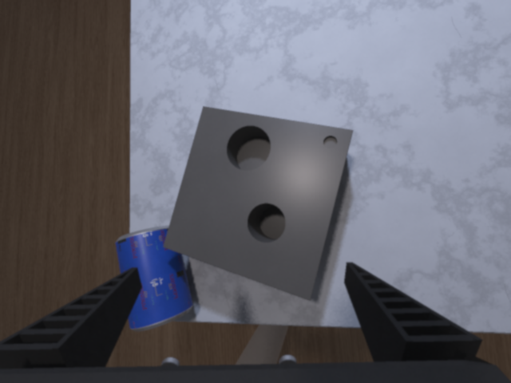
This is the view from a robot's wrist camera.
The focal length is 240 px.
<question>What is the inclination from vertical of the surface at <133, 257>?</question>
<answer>82°.</answer>
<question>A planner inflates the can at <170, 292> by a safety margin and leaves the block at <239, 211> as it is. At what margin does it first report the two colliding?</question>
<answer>9 millimeters.</answer>
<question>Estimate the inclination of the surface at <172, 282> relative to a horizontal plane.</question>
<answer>66°.</answer>
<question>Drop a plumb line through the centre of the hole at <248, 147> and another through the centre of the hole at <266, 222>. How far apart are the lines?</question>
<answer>81 millimeters.</answer>
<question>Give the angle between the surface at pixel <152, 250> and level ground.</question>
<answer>42°.</answer>
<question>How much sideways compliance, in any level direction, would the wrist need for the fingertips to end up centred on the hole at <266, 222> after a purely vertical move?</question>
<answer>29 millimeters.</answer>
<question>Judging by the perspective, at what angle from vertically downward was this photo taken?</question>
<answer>16°.</answer>
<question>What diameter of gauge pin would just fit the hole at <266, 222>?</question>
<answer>39 millimeters.</answer>
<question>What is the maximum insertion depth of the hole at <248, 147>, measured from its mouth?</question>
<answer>35 millimeters.</answer>
